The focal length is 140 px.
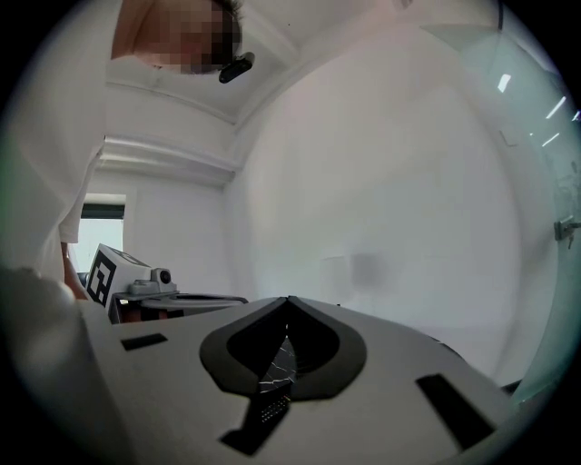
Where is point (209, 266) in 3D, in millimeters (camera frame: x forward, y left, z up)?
(1371, 906, -401)

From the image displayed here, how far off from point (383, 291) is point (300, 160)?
2.964 feet

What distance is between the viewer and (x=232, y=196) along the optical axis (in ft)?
4.809

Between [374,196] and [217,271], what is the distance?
1.618 metres

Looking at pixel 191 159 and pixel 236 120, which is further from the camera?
pixel 236 120

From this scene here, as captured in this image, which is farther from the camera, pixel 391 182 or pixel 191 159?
pixel 191 159

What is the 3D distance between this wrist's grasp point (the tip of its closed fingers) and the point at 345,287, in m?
0.490

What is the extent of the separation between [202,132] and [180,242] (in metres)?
1.466

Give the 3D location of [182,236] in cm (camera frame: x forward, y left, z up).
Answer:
(120.6, 112.8, -6.3)

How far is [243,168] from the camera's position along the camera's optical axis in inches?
52.39

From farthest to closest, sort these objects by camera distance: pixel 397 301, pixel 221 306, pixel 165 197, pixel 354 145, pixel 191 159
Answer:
pixel 165 197
pixel 191 159
pixel 354 145
pixel 397 301
pixel 221 306

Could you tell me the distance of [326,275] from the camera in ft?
1.846

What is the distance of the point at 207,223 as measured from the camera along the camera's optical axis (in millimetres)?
1427

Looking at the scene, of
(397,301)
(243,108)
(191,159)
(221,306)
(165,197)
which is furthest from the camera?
(243,108)

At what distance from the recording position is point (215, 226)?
58.89 inches

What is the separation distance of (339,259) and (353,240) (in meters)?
0.175

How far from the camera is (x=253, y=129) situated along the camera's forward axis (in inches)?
49.66

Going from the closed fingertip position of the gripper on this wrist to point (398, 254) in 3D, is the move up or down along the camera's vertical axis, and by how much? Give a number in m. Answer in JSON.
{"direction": "down", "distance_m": 0.053}

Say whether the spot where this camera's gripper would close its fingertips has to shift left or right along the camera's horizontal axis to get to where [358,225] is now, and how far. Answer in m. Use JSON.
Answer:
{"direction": "right", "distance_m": 0.337}

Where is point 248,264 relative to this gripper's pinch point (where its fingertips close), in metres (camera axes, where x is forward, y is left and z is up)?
(1.168, 0.404, -0.278)

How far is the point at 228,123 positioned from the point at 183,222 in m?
1.671

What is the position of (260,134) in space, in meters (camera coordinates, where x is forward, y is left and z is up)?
(1.169, 0.301, 0.936)

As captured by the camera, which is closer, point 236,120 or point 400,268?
point 400,268

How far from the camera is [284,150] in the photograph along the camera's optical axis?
94.9 cm

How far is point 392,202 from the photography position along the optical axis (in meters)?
0.525

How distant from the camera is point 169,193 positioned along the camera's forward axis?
1131mm

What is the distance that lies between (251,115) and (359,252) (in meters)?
1.817
